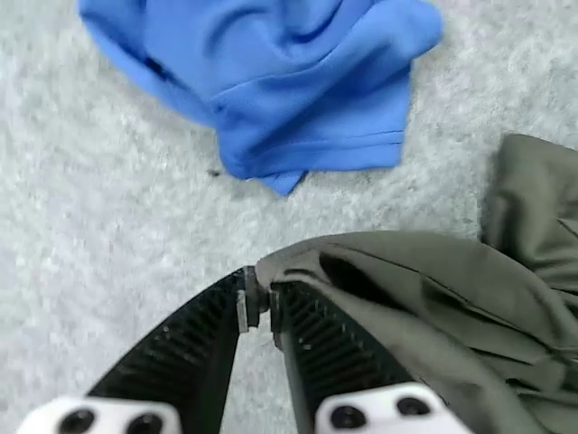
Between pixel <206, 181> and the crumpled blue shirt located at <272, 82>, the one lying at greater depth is pixel <206, 181>.
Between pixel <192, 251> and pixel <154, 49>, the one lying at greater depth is pixel <192, 251>.
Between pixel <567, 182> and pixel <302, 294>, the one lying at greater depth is pixel <567, 182>.
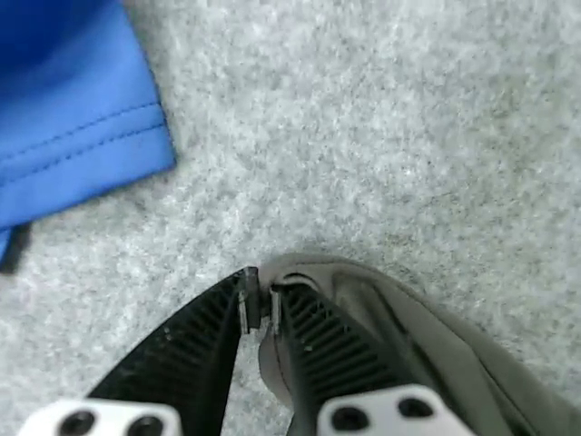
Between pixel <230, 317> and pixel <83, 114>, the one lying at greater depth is pixel <83, 114>.
